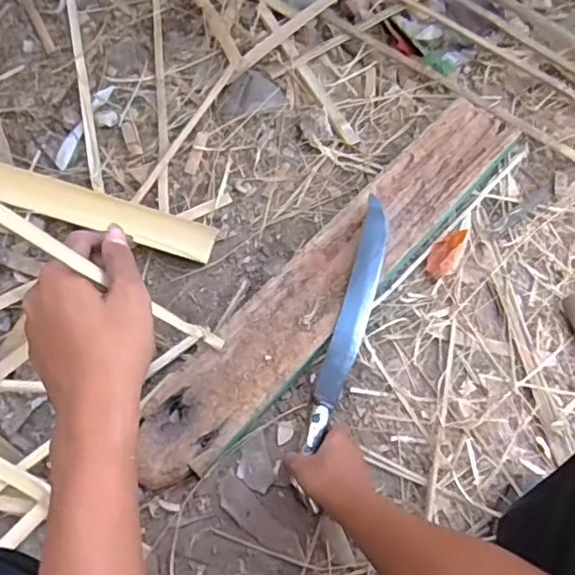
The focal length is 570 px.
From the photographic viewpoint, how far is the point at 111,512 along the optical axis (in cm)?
29.4

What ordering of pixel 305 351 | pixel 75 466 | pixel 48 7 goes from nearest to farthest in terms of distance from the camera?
pixel 75 466, pixel 305 351, pixel 48 7

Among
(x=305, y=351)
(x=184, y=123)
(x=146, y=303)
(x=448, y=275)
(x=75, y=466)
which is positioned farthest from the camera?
(x=184, y=123)

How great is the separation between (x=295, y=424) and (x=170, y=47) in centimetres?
66.9

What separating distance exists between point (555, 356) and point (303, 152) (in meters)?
0.46

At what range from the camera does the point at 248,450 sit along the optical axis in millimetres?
705

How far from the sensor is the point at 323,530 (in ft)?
2.21

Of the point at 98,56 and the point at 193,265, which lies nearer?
the point at 193,265

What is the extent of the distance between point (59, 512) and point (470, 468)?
523 mm

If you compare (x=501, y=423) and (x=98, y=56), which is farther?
(x=98, y=56)

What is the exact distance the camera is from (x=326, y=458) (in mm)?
592

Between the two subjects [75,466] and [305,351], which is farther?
[305,351]

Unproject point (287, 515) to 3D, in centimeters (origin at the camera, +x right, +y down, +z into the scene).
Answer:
(0.1, 27.1, 68.1)

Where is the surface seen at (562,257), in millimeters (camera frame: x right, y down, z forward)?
(389, -43, 814)

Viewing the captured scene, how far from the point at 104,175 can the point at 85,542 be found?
2.187 feet

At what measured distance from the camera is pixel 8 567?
32.1 centimetres

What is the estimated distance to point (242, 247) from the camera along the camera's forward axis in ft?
2.71

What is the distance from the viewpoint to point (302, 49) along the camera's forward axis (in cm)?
95.6

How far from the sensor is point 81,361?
1.081 feet

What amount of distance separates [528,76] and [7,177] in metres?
0.80

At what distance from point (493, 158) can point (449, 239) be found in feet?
0.46

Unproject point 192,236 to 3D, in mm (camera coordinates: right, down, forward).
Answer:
(-134, -72, 810)

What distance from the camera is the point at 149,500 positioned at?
688mm
